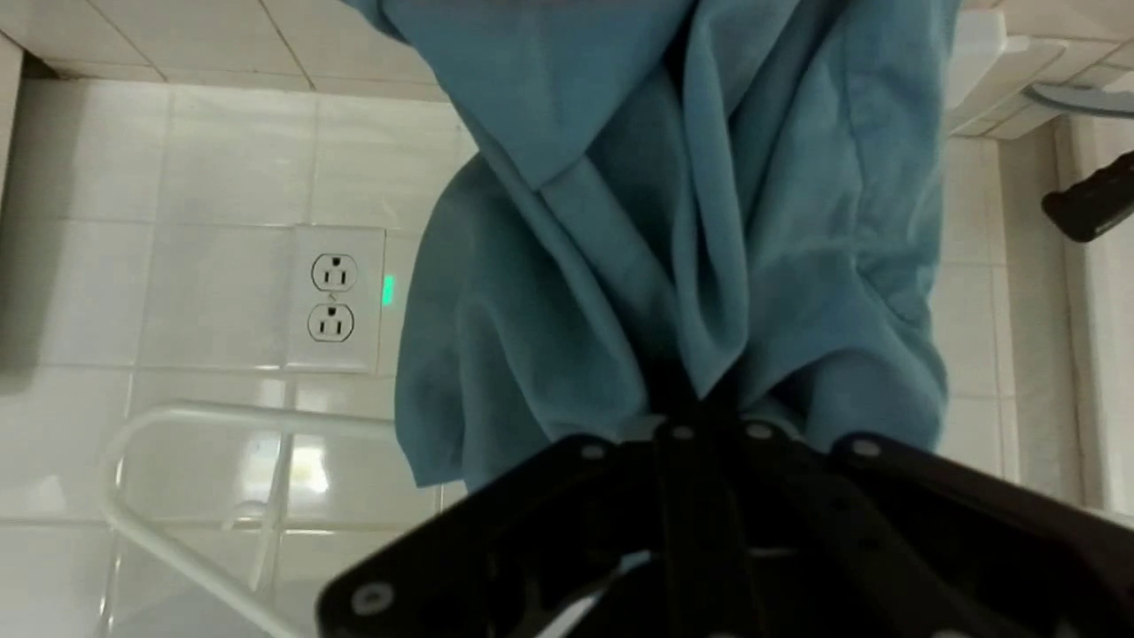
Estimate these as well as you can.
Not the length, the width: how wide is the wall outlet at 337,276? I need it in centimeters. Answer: 7 cm
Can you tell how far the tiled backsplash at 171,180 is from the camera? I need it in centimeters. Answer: 50 cm
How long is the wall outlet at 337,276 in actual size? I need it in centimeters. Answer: 11 cm
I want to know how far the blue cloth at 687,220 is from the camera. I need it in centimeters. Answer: 15 cm
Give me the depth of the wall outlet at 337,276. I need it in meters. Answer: 0.50 m
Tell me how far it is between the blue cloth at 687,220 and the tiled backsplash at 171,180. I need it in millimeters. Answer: 492 mm
